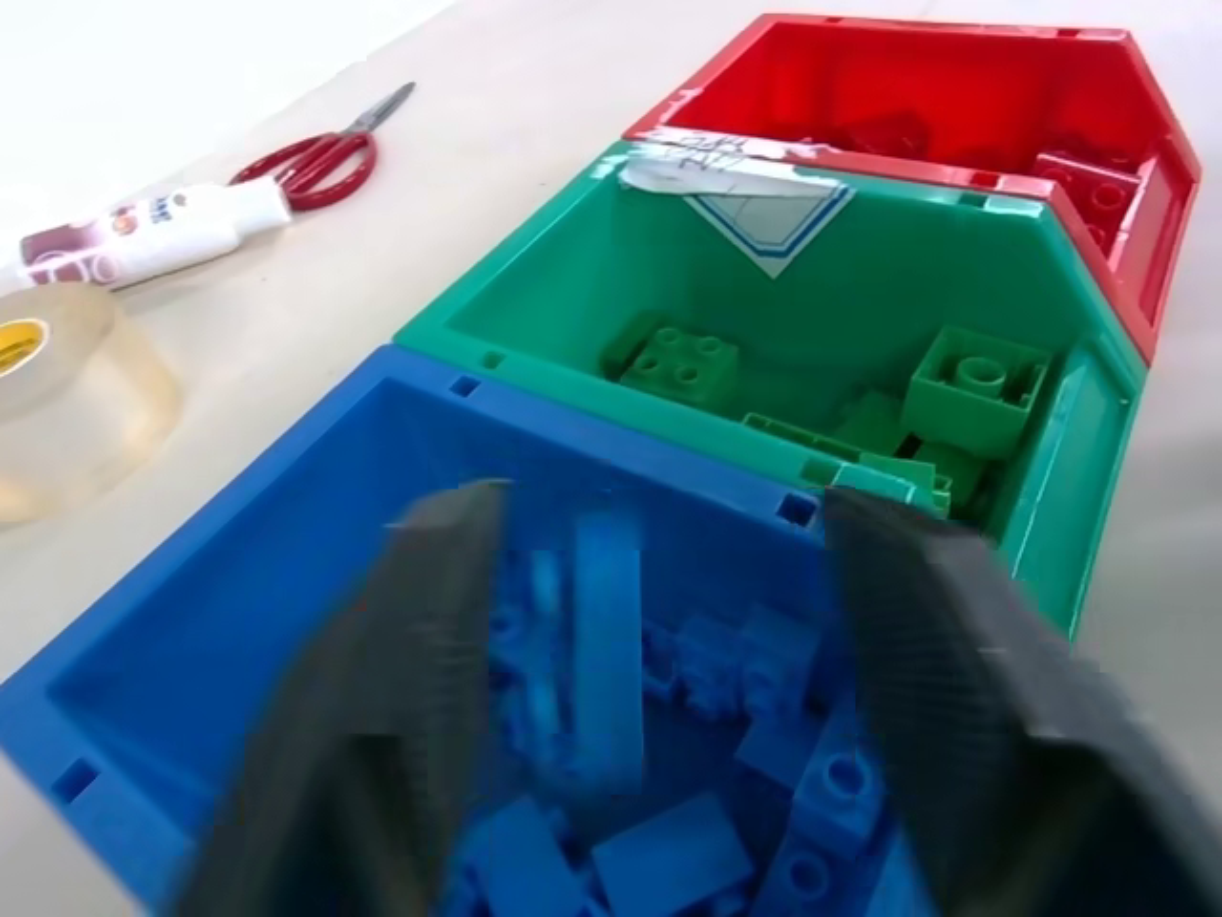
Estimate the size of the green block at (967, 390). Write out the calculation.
Actual size ≈ 3.1 cm
Edge pixels: (915, 373), (1029, 411)
Size in pixels = √((1029 - 915)² + (411 - 373)²) = 120 px
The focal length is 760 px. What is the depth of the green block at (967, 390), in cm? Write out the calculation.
Depth = focal length × actual size / size in pixels = 760 × 3.1 / 120 = 19.6 cm
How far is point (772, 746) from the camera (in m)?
0.167
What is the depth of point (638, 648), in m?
0.178
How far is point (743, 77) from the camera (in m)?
0.311
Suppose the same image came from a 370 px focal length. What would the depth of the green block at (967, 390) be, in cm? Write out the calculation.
Depth = focal length × actual size / size in pixels = 370 × 3.1 / 120 = 9.6 cm
